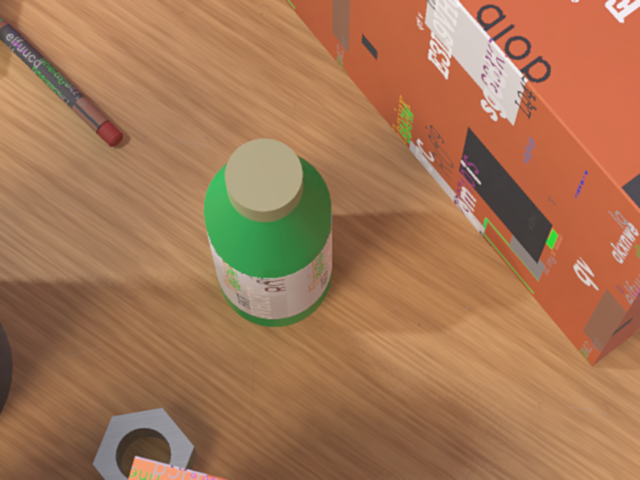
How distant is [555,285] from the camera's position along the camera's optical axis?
71.1cm

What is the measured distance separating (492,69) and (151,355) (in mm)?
227

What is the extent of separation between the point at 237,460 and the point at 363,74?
187 millimetres

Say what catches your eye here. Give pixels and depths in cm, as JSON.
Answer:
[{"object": "bottle", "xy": [270, 233], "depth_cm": 64.8}]

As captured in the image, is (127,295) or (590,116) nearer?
(590,116)

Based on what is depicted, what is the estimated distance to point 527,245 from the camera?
71.0 centimetres

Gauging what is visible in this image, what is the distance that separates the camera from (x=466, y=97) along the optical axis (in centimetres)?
65.6

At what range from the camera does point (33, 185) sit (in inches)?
30.35

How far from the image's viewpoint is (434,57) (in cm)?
66.0

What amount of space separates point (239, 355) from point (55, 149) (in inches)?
5.29

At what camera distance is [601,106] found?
1.923 feet

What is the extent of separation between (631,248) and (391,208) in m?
0.183

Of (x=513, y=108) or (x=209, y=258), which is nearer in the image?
(x=513, y=108)

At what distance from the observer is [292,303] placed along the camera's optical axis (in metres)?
0.716

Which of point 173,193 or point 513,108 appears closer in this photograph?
point 513,108

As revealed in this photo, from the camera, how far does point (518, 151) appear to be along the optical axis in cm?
64.3

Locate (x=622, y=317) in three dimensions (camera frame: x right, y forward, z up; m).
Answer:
(0.122, 0.661, -0.031)

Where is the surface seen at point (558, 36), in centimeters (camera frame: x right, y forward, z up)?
(8.7, 59.5, 7.4)
